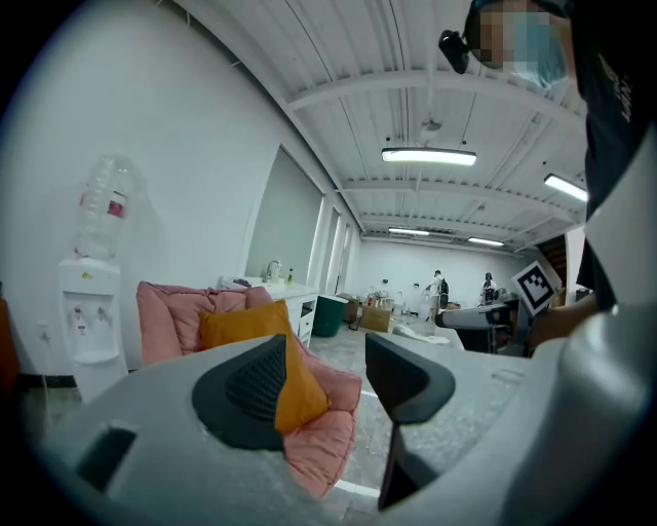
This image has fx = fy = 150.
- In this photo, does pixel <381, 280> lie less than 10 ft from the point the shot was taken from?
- no
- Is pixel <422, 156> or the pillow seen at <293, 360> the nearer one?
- the pillow seen at <293, 360>
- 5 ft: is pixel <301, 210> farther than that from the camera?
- yes
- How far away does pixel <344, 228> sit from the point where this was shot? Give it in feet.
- 13.7 ft
